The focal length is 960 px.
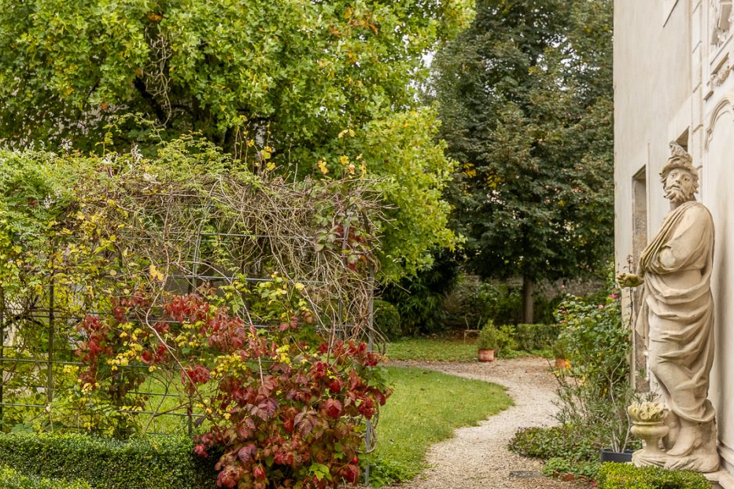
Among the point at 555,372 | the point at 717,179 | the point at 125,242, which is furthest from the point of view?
the point at 555,372

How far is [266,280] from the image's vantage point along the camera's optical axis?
7.89 meters

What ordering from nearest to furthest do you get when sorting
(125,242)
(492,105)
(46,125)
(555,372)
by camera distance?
(125,242), (555,372), (46,125), (492,105)

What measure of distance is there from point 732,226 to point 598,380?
5.00m

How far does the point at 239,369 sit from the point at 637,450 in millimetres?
3100

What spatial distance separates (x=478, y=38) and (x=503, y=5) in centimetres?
117

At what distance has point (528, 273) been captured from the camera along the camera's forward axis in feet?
81.3

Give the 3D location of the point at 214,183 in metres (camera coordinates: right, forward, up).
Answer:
(-1.32, 8.36, 0.52)

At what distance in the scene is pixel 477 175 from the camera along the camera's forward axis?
978 inches

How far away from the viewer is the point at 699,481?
19.1ft

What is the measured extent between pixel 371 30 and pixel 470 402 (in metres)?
5.94

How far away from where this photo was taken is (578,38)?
25.7 metres

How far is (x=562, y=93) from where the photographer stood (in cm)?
2475

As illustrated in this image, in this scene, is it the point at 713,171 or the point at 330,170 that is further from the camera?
the point at 330,170

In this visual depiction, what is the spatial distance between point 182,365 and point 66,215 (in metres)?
1.73

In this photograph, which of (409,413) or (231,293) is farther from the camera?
(409,413)

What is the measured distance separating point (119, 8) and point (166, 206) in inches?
188

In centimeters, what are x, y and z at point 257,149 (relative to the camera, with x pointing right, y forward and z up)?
(-155, 1364, 133)

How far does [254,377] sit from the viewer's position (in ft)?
24.6

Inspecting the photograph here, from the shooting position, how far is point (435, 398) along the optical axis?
15457mm

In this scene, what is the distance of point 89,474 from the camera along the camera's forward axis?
7.34 m

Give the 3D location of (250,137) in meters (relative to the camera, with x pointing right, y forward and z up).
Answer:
(-1.66, 13.76, 1.52)
